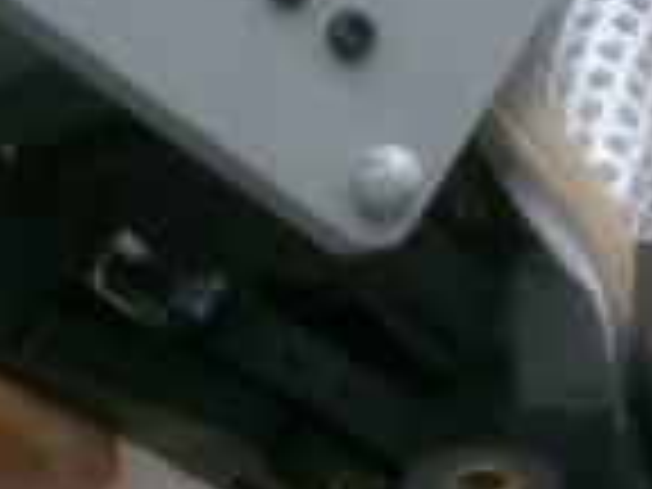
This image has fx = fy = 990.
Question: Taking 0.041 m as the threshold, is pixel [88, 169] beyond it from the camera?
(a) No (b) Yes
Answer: b

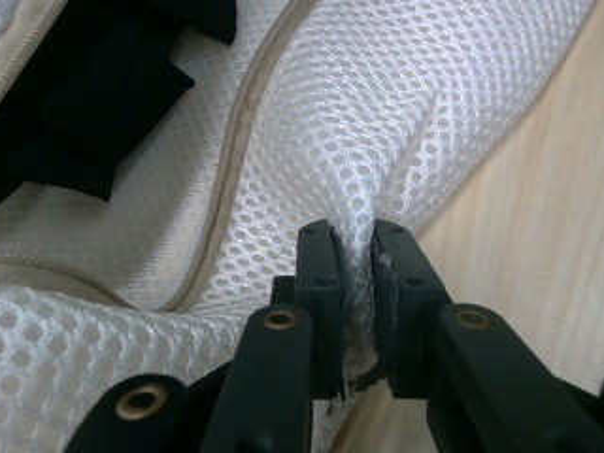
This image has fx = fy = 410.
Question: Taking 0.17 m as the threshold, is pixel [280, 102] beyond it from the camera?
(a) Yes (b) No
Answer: b

